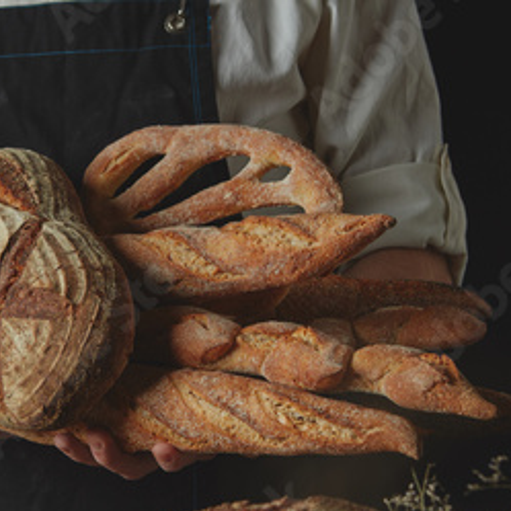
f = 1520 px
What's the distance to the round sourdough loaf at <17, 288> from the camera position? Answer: 1.3 m
